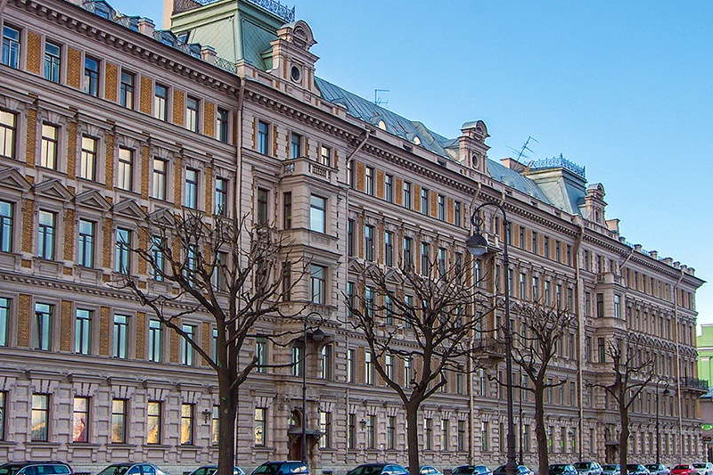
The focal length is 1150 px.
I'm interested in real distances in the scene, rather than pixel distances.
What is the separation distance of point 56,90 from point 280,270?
54.2 feet

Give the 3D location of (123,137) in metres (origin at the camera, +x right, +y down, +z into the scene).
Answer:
(-9.96, -4.26, 48.46)

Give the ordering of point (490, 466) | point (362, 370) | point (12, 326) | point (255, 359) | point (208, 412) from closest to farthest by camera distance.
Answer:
1. point (255, 359)
2. point (12, 326)
3. point (208, 412)
4. point (362, 370)
5. point (490, 466)

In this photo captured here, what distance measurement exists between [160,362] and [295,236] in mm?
10358

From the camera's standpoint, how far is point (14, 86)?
43.6m

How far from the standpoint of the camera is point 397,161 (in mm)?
68286

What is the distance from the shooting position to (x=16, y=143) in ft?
143

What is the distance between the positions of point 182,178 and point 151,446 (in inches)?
468

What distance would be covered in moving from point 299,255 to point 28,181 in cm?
1621

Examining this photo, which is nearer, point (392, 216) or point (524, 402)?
point (392, 216)

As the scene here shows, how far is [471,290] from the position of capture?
228 ft

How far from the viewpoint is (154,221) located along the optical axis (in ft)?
158

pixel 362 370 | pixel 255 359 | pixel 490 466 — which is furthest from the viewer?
pixel 490 466

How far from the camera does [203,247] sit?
171ft

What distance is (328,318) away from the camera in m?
58.7

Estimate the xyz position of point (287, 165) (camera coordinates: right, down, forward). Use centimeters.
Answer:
(-350, -365, 5784)

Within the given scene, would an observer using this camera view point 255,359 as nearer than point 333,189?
Yes

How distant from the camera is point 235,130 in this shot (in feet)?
180

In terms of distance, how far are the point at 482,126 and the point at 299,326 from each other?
27.5 meters

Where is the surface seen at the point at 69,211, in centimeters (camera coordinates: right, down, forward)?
(-1158, -103, 4565)

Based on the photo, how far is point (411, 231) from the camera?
69.2m

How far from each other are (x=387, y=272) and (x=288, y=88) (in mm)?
12508
